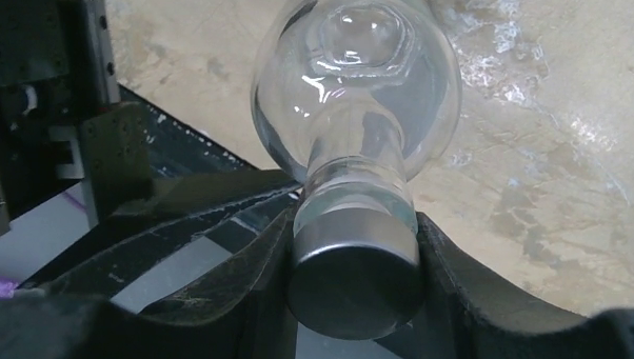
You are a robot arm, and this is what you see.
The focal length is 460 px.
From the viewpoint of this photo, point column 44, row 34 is 161 mm away.
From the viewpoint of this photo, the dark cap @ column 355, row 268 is 106 mm away.
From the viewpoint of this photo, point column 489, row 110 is 322 mm away.
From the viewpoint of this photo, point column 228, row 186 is 217 mm away.
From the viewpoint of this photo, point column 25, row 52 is 153 mm away.
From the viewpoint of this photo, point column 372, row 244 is 103 mm away.
